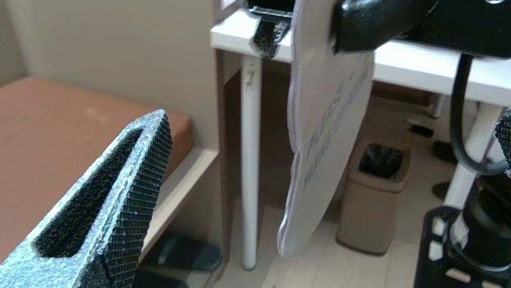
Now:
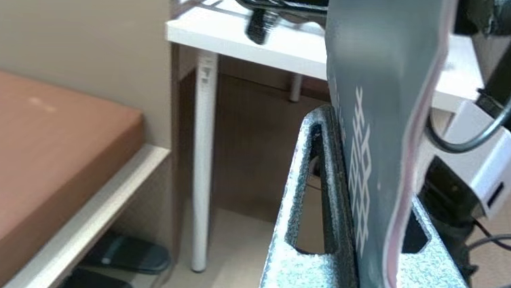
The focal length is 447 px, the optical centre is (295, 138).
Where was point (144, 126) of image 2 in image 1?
[193, 130]
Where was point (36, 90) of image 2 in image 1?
[91, 100]
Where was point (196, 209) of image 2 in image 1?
[245, 209]
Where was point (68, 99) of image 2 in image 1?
[120, 107]
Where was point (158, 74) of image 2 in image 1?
[204, 79]
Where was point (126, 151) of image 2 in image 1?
[177, 155]
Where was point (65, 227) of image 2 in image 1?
hidden
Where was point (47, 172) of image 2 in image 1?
hidden
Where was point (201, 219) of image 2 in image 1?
[251, 218]
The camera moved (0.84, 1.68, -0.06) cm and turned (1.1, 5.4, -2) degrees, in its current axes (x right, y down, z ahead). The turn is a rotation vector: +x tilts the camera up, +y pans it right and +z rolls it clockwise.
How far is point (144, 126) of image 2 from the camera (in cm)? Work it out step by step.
In image 1: (193, 130)
Lens distortion: small
Without the rotation = (193, 130) rotated by (-1.1, -5.4, 2) degrees = (148, 134)
Disparity in y = 134 - 126 = 8 px, too small to triangulate
Depth: about 97.2 cm
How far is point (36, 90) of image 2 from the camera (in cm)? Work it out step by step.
In image 1: (91, 100)
Lens distortion: small
Without the rotation = (91, 100) rotated by (-1.1, -5.4, 2) degrees = (39, 99)
Disparity in y = 99 - 90 = 9 px, too small to triangulate
Depth: about 93.7 cm
